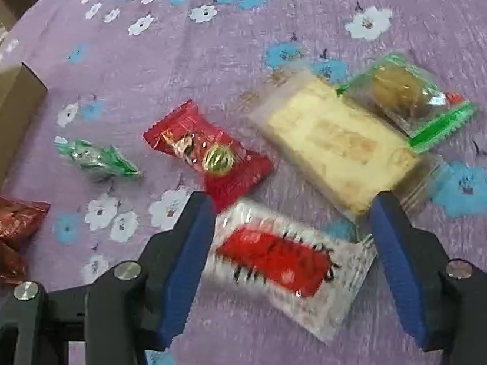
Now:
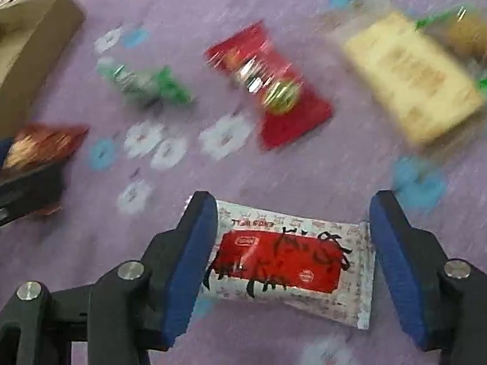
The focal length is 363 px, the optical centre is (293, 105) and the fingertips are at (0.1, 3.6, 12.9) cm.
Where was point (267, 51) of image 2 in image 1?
[201, 124]
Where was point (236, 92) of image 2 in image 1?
[178, 164]
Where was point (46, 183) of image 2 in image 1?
[15, 257]
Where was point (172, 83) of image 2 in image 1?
[120, 162]
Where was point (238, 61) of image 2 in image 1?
[175, 137]
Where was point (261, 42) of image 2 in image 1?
[195, 119]
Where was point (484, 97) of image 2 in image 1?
[419, 153]
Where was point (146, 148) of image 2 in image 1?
[104, 221]
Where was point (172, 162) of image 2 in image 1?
[127, 235]
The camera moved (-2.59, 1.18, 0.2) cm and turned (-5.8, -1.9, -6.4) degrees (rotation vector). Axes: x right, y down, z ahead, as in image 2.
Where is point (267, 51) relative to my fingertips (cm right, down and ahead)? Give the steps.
Match in image 1: (201, 124)
Lens distortion: small
With the camera's turn undone = (201, 124) rotated by (5.8, 1.9, 6.4) degrees = (214, 78)
Disparity in x = 214 − 267 = -53 px
Pixels from centre = 214 − 293 = -79 px
Depth = (focal length × move right − pixels from centre × move ahead) ÷ disparity = (363 × (-2.59) − (-79) × 0.2) ÷ (-53) = (-940.17 − (-15.8)) ÷ (-53) = -924.37 ÷ (-53) = 17.4 cm
Right of the camera = (x − centre x) × depth ÷ focal length = (267 − 293) × 17.4 ÷ 363 = -1.2 cm
Down from the camera = (y − centre y) × depth ÷ focal length = (51 − 105) × 17.4 ÷ 363 = -2.6 cm
From the fingertips = (right, down, depth) − fingertips = (-1.2, -2.6, 17.4) − (0.1, 3.6, 12.9) = (-1.3, -6.2, 4.5) cm
If I closed now, would that point be between the fingertips? no
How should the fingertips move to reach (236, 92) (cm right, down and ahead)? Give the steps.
Match in image 1: (178, 164)
Lens distortion: too large to triangulate
Depth ≈ 18.0 cm
Right of the camera = (x − centre x) × depth ÷ focal length = (236 − 293) × 18.0 ÷ 363 = -2.8 cm
Down from the camera = (y − centre y) × depth ÷ focal length = (92 − 105) × 18.0 ÷ 363 = -0.6 cm
From the fingertips = (right, down, depth) − fingertips = (-2.8, -0.6, 18.0) − (0.1, 3.6, 12.9) = (-2.9, -4.2, 5.1) cm
If I closed now, would that point be between the fingertips? no
